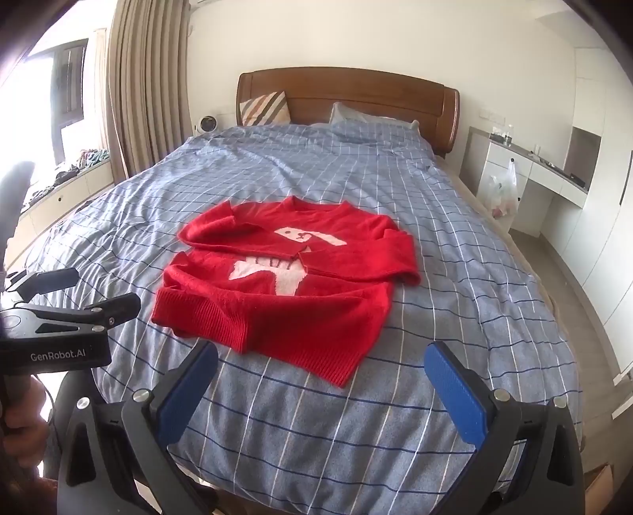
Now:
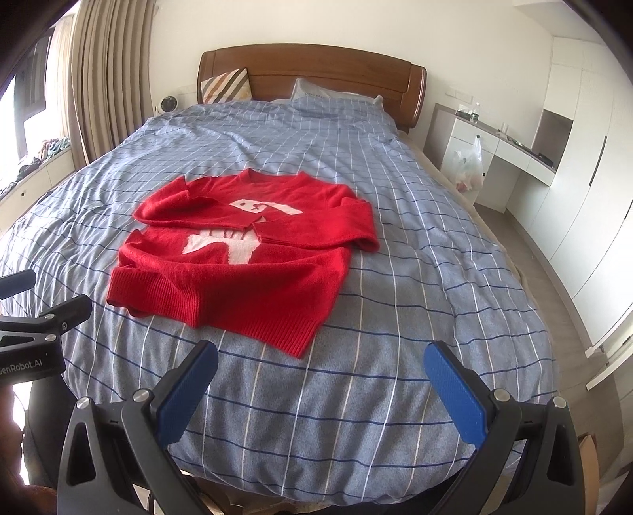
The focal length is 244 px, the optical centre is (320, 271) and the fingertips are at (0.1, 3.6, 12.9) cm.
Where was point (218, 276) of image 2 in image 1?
[267, 306]
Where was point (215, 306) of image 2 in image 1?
[262, 334]
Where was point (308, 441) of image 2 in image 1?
[342, 464]
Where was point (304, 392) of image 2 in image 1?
[343, 419]
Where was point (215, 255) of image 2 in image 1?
[262, 284]
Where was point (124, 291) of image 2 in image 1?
[169, 312]
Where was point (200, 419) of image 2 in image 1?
[237, 438]
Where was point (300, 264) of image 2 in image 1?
[346, 297]
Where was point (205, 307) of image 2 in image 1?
[251, 334]
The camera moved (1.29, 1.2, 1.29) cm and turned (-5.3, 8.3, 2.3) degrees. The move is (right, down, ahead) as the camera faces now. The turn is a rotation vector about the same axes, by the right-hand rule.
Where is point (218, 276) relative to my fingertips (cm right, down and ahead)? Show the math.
Match in image 1: (267, 306)
Lens distortion: too large to triangulate
Depth ≈ 24.0 cm
Right of the camera ≈ -10.7 cm
Down from the camera ≈ 0.5 cm
Offset = (right, down, depth) - fingertips = (-10.7, 0.5, 24.0) - (0.1, 3.6, 12.9) = (-10.8, -3.1, 11.1) cm
Between the fingers? no
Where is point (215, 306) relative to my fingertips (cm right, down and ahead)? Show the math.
Match in image 1: (262, 334)
Lens distortion: too large to triangulate
Depth ≈ 24.1 cm
Right of the camera ≈ -11.1 cm
Down from the camera ≈ 3.7 cm
Offset = (right, down, depth) - fingertips = (-11.1, 3.7, 24.1) - (0.1, 3.6, 12.9) = (-11.2, 0.1, 11.2) cm
Between the fingers? no
